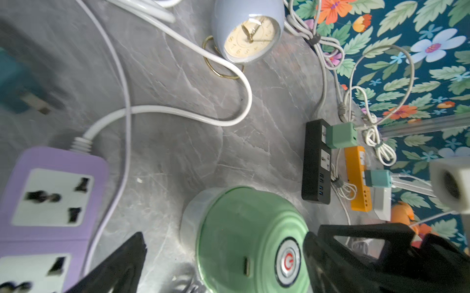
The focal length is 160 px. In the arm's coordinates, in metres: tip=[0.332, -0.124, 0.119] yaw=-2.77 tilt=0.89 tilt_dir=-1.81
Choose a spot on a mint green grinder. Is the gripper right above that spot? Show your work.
Mint green grinder: at (249, 241)
Spot straight below the gripper: (171, 216)
Error right in the picture ~ 0.019 m
Error up in the picture ~ -0.004 m
Picture right, in the arm's axes = (cos(yaw), sin(yaw)) = (cos(-2.77), sin(-2.77)) = (-0.932, -0.363)
Picture up, in the arm's axes = (-sin(yaw), cos(yaw)) = (0.363, -0.932)
Move = error right * picture right + error up * picture up = 0.019 * (-0.932, -0.363) + (-0.004) * (0.363, -0.932) = (-0.019, -0.003) m
New position = tip + move = (0.332, -0.124) + (-0.019, -0.003) = (0.313, -0.127) m
Length of the move = sqrt((-0.019)**2 + (-0.003)**2) = 0.019 m
Lined up (within 0.02 m)? 0.019 < 0.02, so yes
